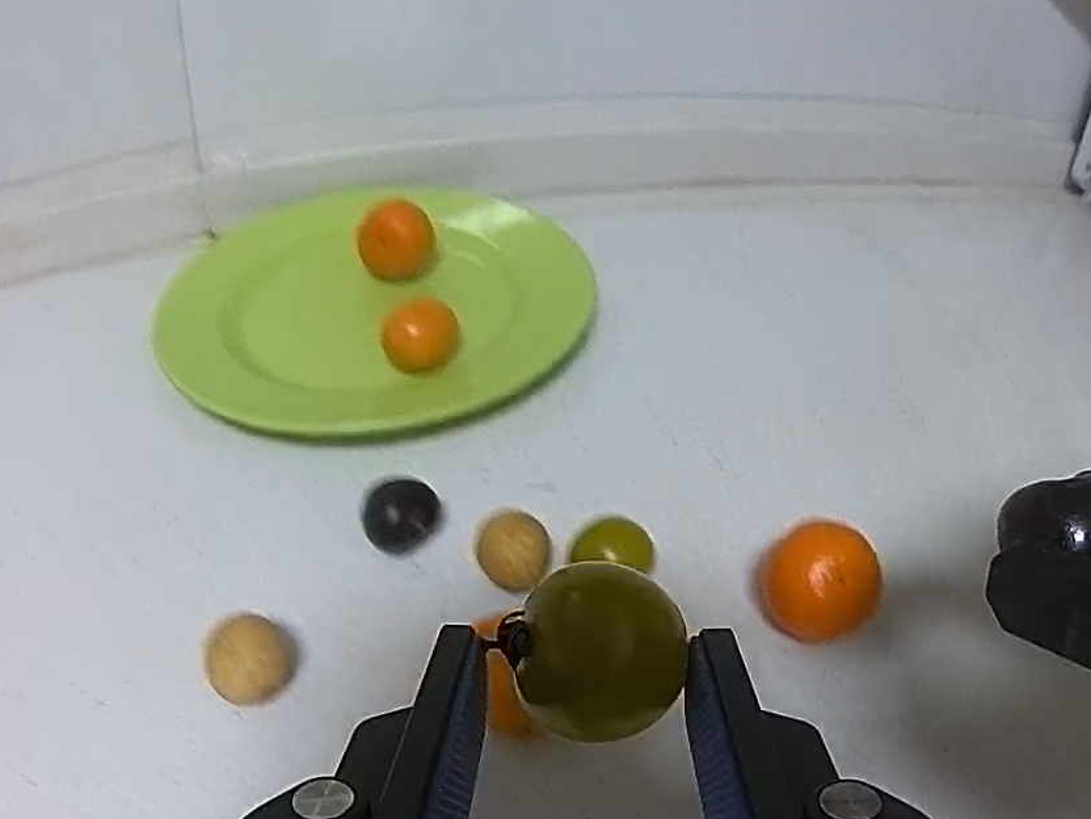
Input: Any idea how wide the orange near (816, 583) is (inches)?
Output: Approximately 1.6 in.
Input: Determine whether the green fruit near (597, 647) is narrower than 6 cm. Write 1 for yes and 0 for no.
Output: 1
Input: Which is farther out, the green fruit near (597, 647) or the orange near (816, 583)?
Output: It's the orange.
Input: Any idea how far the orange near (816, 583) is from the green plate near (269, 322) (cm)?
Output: I get 28.3 cm.
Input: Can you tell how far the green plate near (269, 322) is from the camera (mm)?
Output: The camera is 374 mm from the green plate near (269, 322).
